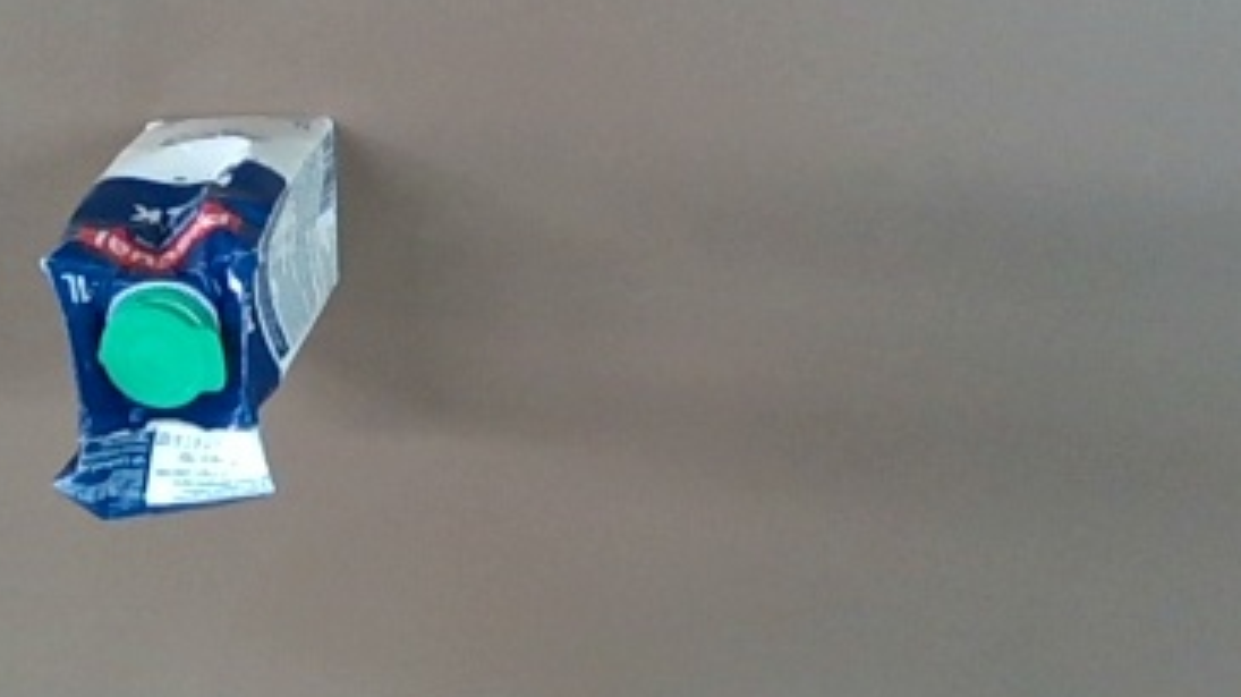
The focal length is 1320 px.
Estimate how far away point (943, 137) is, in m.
0.53
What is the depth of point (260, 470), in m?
0.36
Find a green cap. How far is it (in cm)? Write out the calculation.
Pixel: (158, 351)
Edge pixels: (163, 283), (163, 406)
Size in pixels = 406 - 283 = 123 px
True size ≈ 3.3 cm
Depth = focal length * true size / size in pixels = 1320 * 3.3 / 123 = 35.4 cm
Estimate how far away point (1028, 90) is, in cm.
52.3
